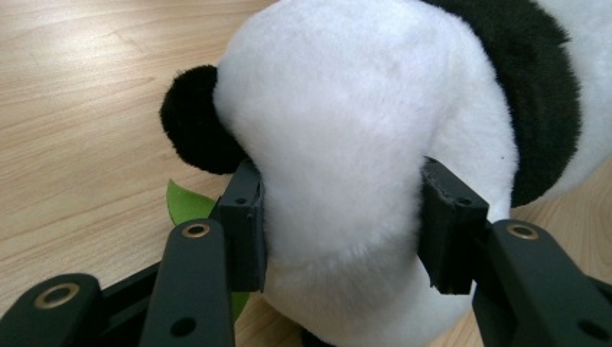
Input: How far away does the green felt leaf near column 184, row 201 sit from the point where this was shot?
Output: About 5.0 in.
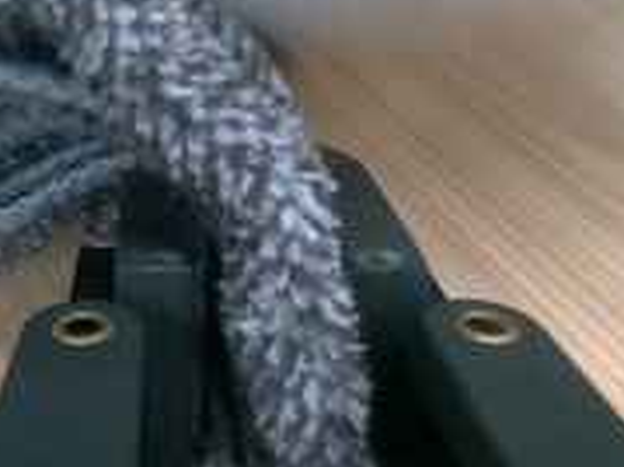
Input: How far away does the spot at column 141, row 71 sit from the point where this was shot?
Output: About 3.0 in.
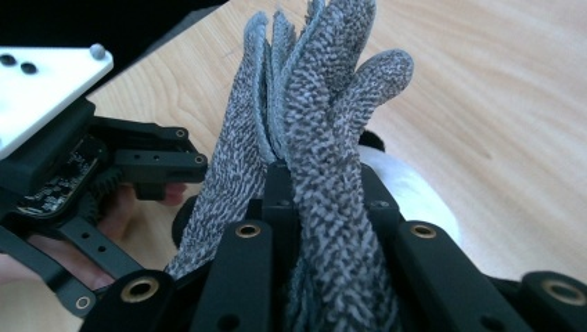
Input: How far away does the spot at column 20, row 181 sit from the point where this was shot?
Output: About 4.7 in.
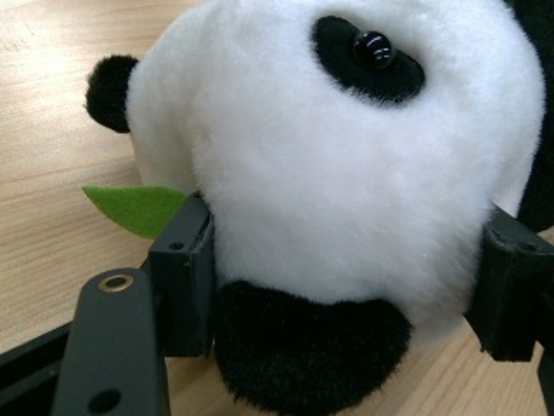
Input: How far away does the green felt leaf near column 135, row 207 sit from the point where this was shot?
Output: About 4.4 in.
